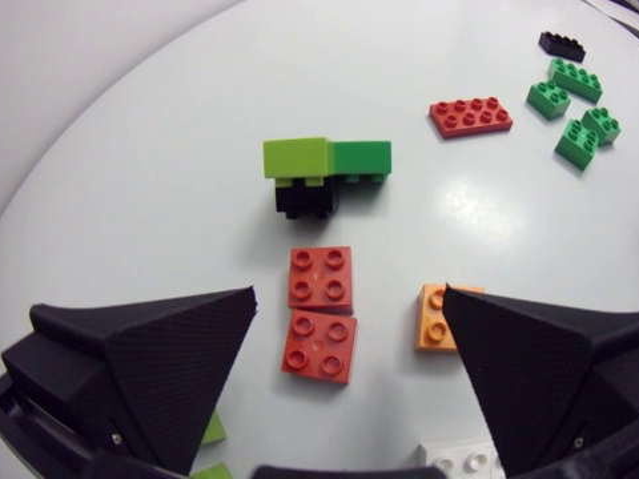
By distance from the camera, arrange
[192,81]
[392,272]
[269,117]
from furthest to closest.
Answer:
1. [192,81]
2. [269,117]
3. [392,272]

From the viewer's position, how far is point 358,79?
0.247 m

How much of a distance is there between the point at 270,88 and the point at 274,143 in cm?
15.6

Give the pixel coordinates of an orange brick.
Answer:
[437,317]

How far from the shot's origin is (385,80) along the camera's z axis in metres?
0.241

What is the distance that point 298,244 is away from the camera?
0.594 feet

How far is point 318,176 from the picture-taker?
14.5cm

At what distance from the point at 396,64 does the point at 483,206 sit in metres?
0.174

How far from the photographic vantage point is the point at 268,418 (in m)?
0.138

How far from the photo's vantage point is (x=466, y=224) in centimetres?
16.8

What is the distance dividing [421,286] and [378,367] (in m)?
0.050

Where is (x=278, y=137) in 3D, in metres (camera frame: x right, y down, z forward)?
(-0.033, -0.079, 0.226)

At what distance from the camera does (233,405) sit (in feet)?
0.471

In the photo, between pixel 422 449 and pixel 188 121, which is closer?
pixel 422 449

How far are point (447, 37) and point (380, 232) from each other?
270 mm

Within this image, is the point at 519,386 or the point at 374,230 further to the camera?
the point at 374,230

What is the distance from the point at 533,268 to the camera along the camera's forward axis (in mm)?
148

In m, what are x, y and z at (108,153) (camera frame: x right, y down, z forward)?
(-0.239, -0.089, 0.268)
